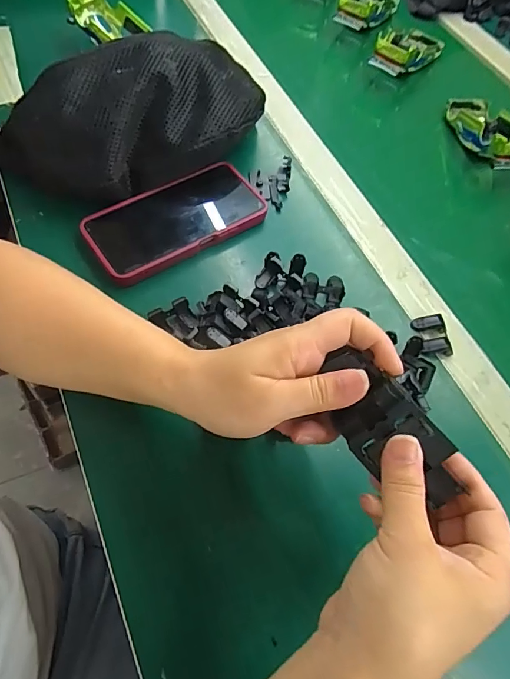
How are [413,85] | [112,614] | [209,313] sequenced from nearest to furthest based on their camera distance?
[209,313], [112,614], [413,85]

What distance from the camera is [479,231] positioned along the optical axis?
1.931ft

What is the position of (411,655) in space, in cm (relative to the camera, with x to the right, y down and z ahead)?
(6.5, 13.3, 18.6)

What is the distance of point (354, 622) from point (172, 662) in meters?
0.129

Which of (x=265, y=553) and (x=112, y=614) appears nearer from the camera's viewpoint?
(x=265, y=553)

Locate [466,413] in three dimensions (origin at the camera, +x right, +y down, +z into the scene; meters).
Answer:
(0.170, 0.061, 0.373)

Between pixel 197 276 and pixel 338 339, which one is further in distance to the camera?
pixel 197 276

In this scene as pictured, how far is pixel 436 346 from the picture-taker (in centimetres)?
38.3

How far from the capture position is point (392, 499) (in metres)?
0.220

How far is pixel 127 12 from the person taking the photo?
1.719ft

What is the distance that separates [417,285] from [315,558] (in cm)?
25.9

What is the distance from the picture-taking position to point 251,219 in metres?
0.421

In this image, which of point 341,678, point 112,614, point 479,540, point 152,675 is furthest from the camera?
point 112,614

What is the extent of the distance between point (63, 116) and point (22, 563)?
0.389 metres

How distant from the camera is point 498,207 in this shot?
1.864 ft

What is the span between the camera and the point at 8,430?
1006 mm

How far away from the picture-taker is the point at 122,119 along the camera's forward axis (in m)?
0.385

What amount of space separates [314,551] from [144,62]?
1.381ft

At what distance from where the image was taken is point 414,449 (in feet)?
0.751

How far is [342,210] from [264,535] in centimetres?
32.0

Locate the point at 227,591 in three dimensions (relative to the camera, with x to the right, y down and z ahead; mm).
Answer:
(-18, 161, 275)

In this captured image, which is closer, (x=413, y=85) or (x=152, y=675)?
(x=152, y=675)

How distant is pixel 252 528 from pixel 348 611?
0.099m
